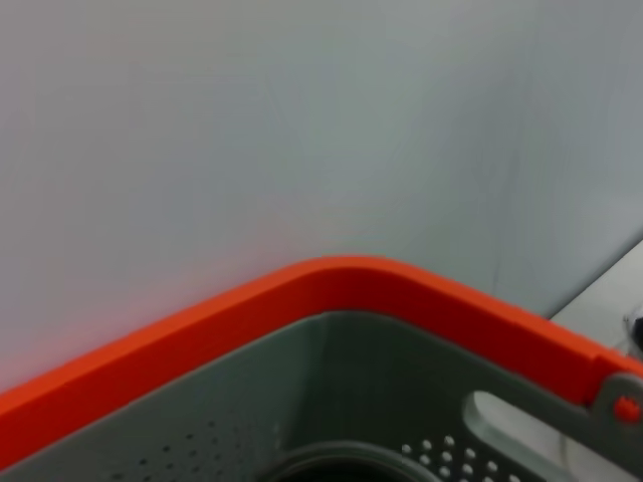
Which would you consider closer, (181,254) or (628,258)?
(181,254)

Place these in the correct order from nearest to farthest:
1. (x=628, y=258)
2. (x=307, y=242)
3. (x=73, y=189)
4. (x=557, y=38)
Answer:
(x=73, y=189), (x=307, y=242), (x=557, y=38), (x=628, y=258)

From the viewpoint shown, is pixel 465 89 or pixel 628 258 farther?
pixel 628 258

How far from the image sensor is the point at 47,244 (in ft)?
0.65

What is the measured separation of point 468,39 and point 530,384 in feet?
0.57

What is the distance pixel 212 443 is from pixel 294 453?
0.159 ft

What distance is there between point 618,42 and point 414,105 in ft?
0.70

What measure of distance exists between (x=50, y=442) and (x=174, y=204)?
9.2 centimetres

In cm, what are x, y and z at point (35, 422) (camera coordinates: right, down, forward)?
(-9.2, 5.9, 20.3)

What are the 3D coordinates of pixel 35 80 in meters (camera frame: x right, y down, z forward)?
(-0.081, -0.047, 0.178)

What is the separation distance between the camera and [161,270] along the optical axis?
0.762 feet

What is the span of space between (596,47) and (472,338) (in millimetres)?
268

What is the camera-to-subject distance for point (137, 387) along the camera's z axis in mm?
224

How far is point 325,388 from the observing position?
0.891 ft

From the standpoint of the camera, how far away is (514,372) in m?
0.23

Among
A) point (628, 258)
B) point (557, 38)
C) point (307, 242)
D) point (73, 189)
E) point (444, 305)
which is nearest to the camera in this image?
point (73, 189)

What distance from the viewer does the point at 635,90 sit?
0.47m

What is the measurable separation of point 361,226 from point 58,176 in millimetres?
150

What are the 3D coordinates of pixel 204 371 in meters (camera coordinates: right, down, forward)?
(-0.043, 0.049, 0.240)

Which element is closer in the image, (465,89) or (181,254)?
(181,254)

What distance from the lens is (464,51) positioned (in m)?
0.31

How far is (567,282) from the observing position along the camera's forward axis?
526mm

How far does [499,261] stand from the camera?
42.8 centimetres
